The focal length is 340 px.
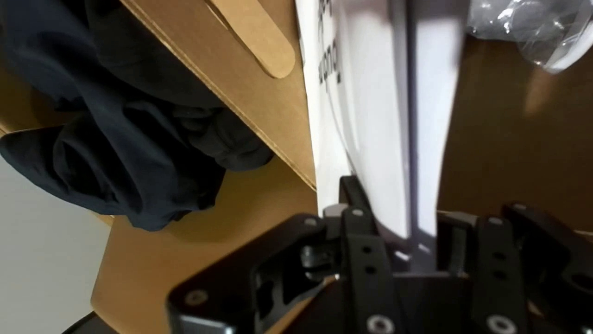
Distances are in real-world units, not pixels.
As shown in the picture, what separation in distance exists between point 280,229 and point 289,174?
26.5 cm

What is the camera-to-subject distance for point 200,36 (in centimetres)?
24.8

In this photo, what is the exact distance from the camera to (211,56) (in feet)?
0.831

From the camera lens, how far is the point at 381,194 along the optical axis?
124mm

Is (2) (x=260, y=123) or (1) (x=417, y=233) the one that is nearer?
(1) (x=417, y=233)

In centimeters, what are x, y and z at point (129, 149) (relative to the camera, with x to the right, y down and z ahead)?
(-19.2, -2.1, 38.8)

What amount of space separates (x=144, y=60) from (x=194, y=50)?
0.102 meters

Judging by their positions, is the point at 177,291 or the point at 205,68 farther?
the point at 205,68

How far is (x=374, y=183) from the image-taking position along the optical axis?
128mm

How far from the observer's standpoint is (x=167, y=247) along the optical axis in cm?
51.7

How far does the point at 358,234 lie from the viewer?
10.8 cm

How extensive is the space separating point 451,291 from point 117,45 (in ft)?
1.106

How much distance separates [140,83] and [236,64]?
0.120 meters

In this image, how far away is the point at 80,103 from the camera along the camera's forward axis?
0.497m

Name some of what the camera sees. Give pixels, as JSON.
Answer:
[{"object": "bent white sign", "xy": [380, 115]}]

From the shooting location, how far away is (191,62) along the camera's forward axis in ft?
0.801

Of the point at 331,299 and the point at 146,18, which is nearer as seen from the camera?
the point at 331,299

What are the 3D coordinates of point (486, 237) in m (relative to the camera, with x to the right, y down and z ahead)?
(0.061, 0.022, 0.109)
